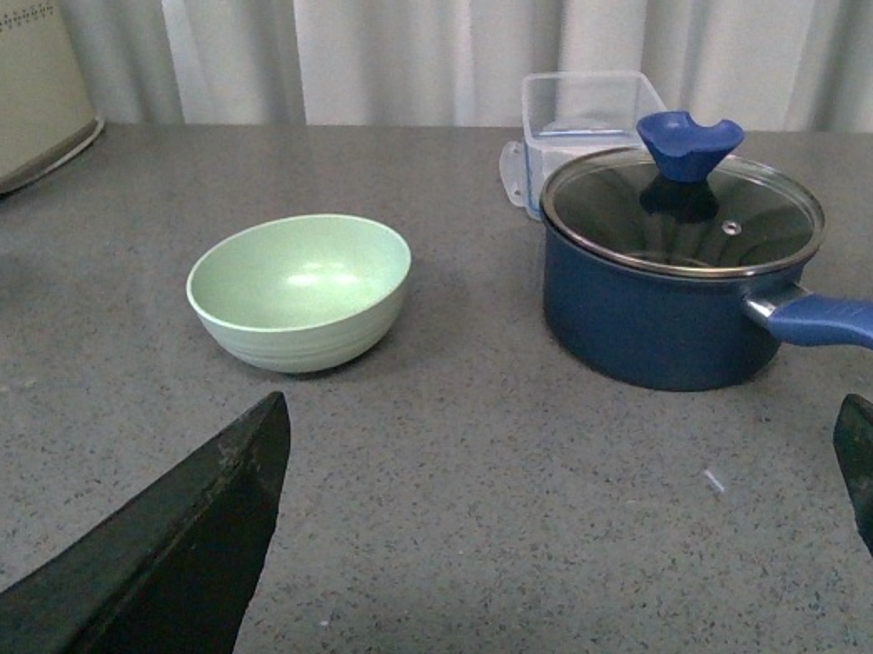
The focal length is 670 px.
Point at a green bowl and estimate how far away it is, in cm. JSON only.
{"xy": [299, 292], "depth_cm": 46.3}
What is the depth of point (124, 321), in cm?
45.6
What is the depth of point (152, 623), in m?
0.07
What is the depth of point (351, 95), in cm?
77.9
